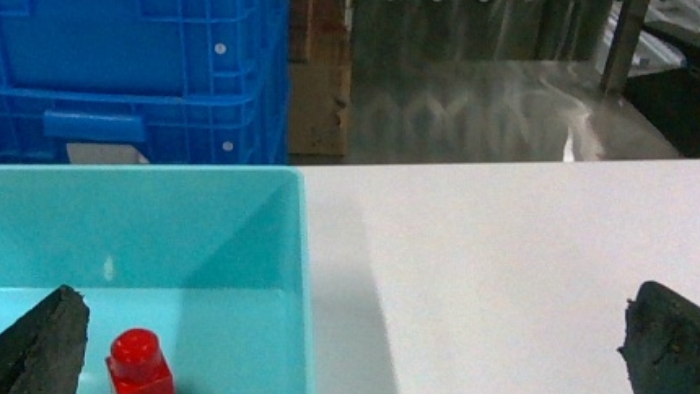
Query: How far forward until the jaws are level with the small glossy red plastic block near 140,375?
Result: 16.8 cm
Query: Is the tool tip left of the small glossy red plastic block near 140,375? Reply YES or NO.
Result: NO
